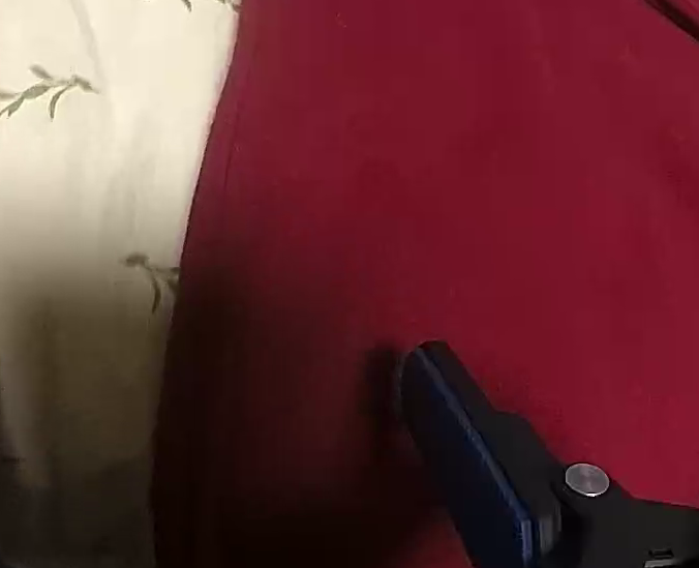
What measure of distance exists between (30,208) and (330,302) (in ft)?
0.202

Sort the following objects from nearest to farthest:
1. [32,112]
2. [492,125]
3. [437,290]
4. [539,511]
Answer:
[539,511], [32,112], [437,290], [492,125]

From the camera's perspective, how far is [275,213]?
125 millimetres

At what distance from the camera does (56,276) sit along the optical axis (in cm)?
11.2

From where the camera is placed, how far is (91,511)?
0.122 m

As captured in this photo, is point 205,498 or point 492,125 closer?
point 205,498

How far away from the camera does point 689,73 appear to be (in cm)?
25.3

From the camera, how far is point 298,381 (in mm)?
123

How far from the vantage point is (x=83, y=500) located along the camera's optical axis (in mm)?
120

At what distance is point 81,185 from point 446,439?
0.271 ft

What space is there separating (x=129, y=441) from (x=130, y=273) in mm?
34

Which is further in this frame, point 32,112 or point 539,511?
point 32,112

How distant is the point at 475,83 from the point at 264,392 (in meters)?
0.098

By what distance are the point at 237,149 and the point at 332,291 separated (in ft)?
0.112

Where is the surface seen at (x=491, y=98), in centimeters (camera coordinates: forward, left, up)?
(16.6, -4.0, 4.8)

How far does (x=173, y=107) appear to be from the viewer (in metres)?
0.128

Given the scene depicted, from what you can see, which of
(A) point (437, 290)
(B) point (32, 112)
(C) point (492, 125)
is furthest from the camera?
(C) point (492, 125)

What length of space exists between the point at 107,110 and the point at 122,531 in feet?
0.299

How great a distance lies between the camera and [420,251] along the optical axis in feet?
0.453

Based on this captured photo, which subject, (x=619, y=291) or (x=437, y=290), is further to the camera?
(x=619, y=291)

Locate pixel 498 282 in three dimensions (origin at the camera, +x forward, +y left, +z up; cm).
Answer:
(14.9, -3.5, -0.1)

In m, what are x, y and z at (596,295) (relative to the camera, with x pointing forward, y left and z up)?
(0.167, -0.068, -0.005)

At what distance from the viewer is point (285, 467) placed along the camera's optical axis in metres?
0.122
